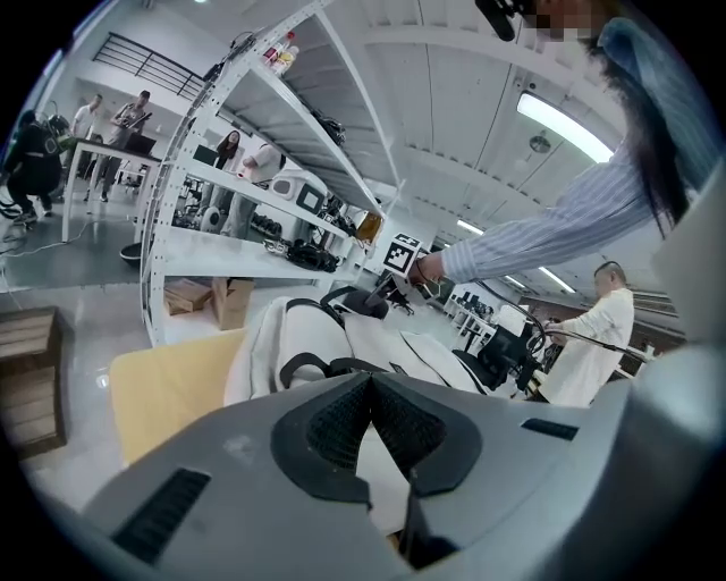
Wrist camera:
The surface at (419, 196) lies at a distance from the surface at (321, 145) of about 4.06 m.
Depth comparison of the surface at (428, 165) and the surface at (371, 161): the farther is the surface at (428, 165).
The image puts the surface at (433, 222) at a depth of 4.79 m.
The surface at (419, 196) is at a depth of 4.16 m.
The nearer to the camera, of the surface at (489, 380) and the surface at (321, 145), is the surface at (321, 145).
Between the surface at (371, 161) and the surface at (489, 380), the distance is 2.55 m.
